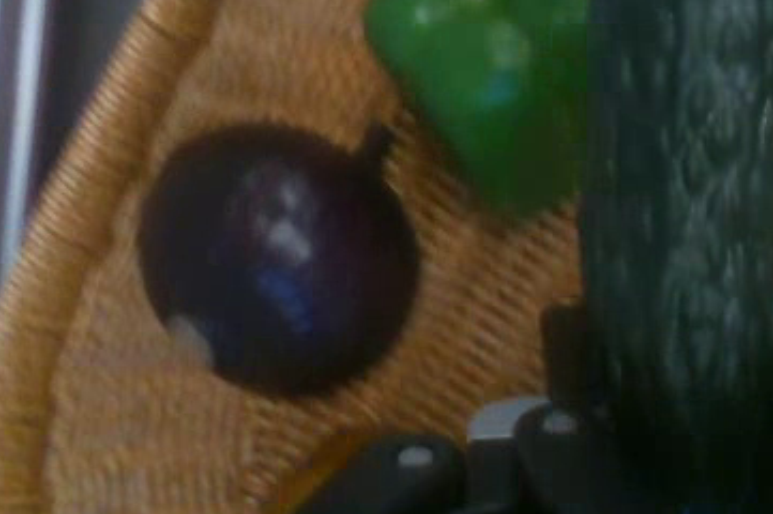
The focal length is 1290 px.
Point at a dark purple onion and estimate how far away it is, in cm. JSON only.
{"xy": [275, 245], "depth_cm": 32.3}
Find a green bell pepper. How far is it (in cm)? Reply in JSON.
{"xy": [476, 22], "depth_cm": 30.3}
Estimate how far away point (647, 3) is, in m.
0.154
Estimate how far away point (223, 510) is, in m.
0.399
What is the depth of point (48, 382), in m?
0.369
